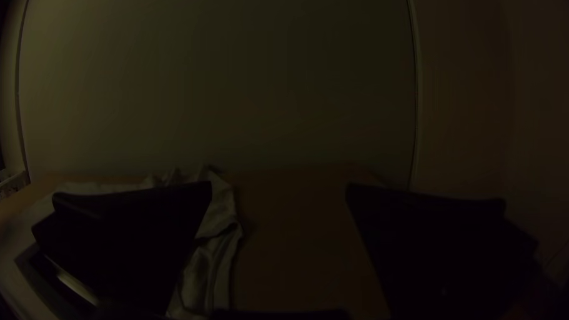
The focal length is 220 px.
Operator: Let me know whether the spot at (355, 304) is farther from the camera than 15 inches. True or false?
Robot: False
Operator: The spot at (293, 122) is how far from the camera? Answer in a sentence.
Robot: From the viewpoint of this photo, the spot at (293, 122) is 23.3 inches away.
Operator: Check whether the distance from the camera to the spot at (115, 187) exceeds 40 inches. True or false?
Robot: False
Operator: distance camera the spot at (325, 162)
Answer in a sentence.
Robot: From the lens, the spot at (325, 162) is about 25.1 inches away.
